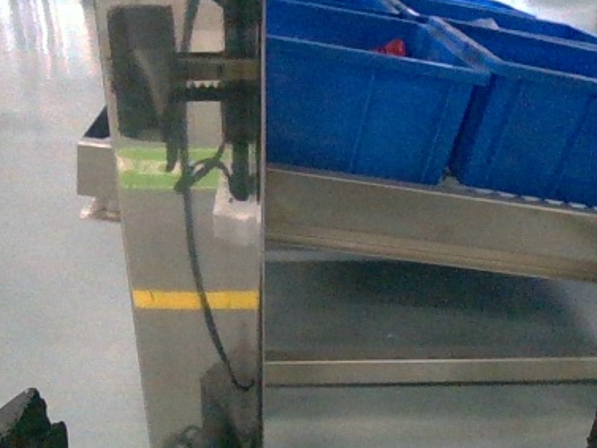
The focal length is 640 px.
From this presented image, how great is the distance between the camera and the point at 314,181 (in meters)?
0.821

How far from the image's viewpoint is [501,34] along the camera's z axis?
3.698 feet

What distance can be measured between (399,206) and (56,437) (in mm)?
772

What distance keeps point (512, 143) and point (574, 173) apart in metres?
0.106

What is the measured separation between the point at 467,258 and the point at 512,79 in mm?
239

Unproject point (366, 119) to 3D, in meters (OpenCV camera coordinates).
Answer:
(0.085, -0.132, 0.835)

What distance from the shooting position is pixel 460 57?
2.920 ft

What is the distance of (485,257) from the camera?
891mm

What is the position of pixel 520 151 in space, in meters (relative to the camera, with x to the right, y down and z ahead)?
(0.293, -0.095, 0.877)

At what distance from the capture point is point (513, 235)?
0.877m

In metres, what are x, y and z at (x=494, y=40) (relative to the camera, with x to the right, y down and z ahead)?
(0.332, -0.311, 1.133)

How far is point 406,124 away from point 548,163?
0.210m

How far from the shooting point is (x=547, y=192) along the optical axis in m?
0.913

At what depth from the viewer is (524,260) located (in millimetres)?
898

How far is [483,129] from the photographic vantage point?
0.859m

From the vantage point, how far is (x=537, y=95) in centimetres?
83.7

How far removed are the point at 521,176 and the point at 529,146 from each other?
0.044 meters
